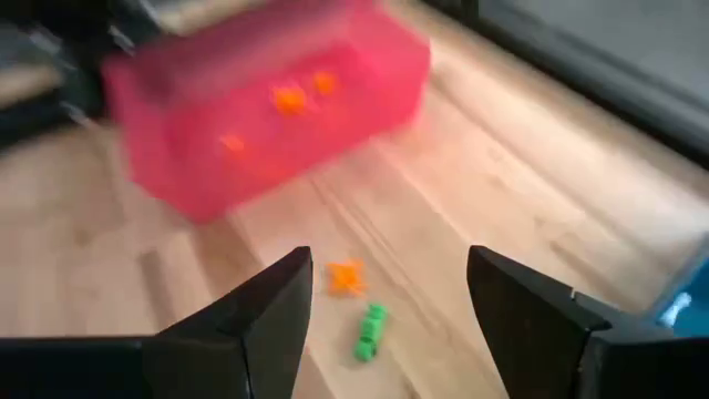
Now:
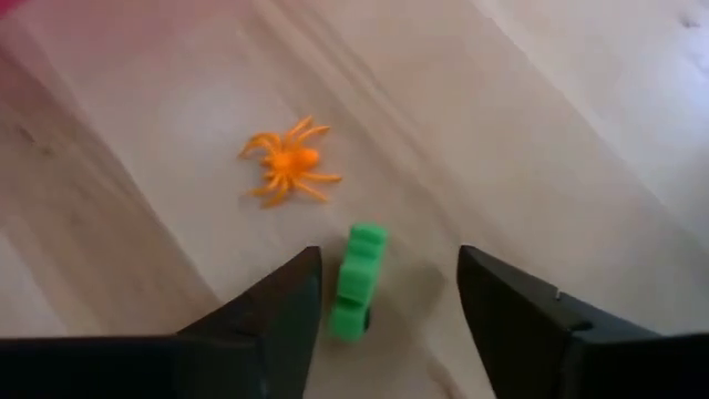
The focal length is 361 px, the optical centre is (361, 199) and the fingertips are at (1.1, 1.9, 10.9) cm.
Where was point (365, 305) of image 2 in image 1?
[373, 341]
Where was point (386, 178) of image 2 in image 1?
[389, 288]
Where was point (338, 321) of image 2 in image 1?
[359, 348]
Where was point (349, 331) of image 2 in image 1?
[365, 353]
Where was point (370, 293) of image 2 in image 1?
[376, 336]
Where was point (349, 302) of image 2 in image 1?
[366, 338]
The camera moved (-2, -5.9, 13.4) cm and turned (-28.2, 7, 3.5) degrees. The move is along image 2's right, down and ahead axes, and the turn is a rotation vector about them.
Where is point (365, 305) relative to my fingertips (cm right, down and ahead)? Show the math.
Same point in image 1: (373, 341)
Lens distortion: small
Without the rotation = (373, 341) rotated by (28.2, -7, -3.5) degrees = (331, 157)
Shift in y = 157 - 305 = -148 px
Pixels from centre = 157 - 199 = -42 px
Depth = (focal length * move down - pixels from centre * move ahead) / shift = (361 * (-5.9) - (-42) * 13.4) / (-148) = (-2129.9 - (-562.8)) / (-148) = -1567.1 / (-148) = 10.6 cm
Right of the camera = (x - centre x) * depth / focal length = (365 - 361) * 10.6 / 361 = 0.1 cm
Down from the camera = (y - centre y) * depth / focal length = (305 - 199) * 10.6 / 361 = 3.1 cm
From the fingertips = (right, down, depth) - fingertips = (0.1, 3.1, 10.6) - (1.1, 1.9, 10.9) = (-1.0, 1.2, -0.3) cm
If I closed now, would that point be between the fingertips? maybe
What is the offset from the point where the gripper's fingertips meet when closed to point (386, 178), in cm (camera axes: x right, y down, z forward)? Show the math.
Same point in image 1: (389, 288)
Lens distortion: small
Without the rotation = (389, 288) rotated by (28.2, -7, -3.5) degrees = (344, 106)
Shift in y = 106 - 178 = -72 px
Pixels from centre = 106 - 199 = -93 px
Depth = (focal length * move down - pixels from centre * move ahead) / shift = (361 * (-5.9) - (-93) * 13.4) / (-72) = (-2129.9 - (-1246.2)) / (-72) = -883.7 / (-72) = 12.3 cm
Right of the camera = (x - centre x) * depth / focal length = (386 - 361) * 12.3 / 361 = 0.9 cm
Down from the camera = (y - centre y) * depth / focal length = (178 - 199) * 12.3 / 361 = -0.7 cm
From the fingertips = (right, down, depth) - fingertips = (0.9, -0.7, 12.3) - (1.1, 1.9, 10.9) = (-0.2, -2.6, 1.4) cm
If I closed now, would that point be between the fingertips? no
